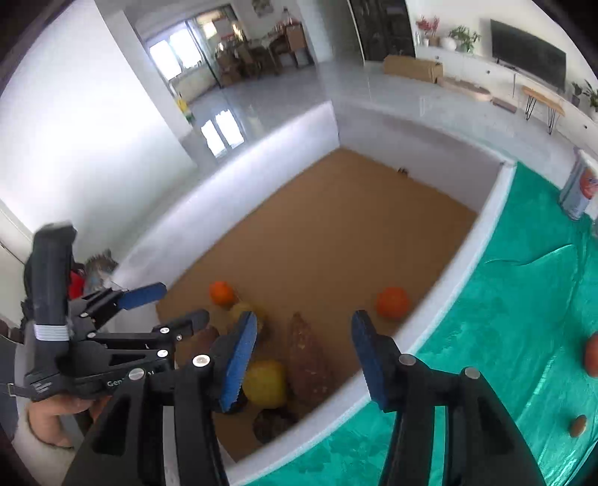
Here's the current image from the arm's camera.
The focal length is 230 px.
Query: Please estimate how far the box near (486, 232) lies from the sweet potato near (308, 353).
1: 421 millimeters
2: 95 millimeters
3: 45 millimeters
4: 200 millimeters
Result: 4: 200 millimeters
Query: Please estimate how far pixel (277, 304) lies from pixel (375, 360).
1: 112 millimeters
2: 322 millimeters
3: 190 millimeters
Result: 3: 190 millimeters
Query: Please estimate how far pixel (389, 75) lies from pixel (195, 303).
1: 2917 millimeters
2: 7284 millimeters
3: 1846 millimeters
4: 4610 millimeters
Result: 1: 2917 millimeters
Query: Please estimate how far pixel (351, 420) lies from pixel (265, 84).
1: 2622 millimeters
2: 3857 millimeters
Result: 2: 3857 millimeters
